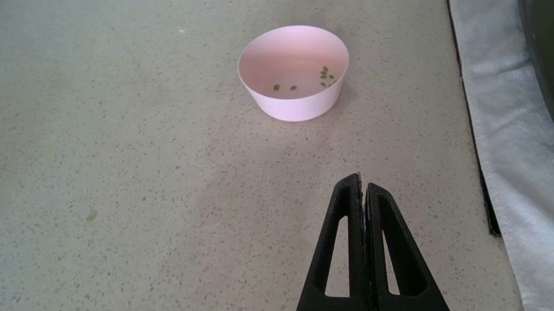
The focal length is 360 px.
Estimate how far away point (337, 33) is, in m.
0.503
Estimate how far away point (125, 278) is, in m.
0.330
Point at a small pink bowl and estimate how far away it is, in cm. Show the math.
Position in the image: (295, 104)
Edge pixels: (240, 57), (342, 86)
Size in the image = sqrt((342 - 240)^2 + (86 - 57)^2) = 106 px
Actual size: about 12.2 cm
Distance = focal length * actual size / size in the image = 360 * 12.2 / 106 = 41.4 cm
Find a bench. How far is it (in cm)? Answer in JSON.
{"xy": [134, 193], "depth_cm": 37.6}
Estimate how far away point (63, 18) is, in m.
0.547
